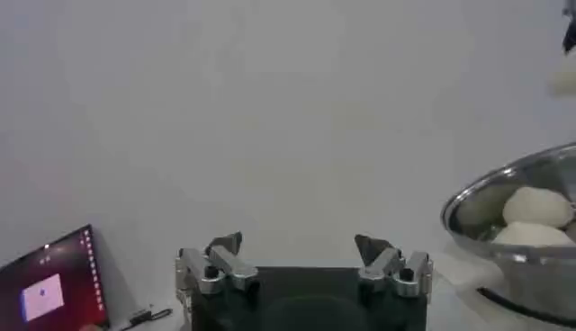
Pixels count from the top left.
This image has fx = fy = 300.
> Of the two, the surface at (490,98) and the surface at (112,150), which is closest to the camera?
the surface at (490,98)
> So how far is the surface at (185,21) from the surface at (377,117)? (Unit: centimetres)
46.4 centimeters
> Taking depth into account, what's the distance between the surface at (550,72) and the surface at (555,22)? (Unit: centimetres)
9.2 centimeters
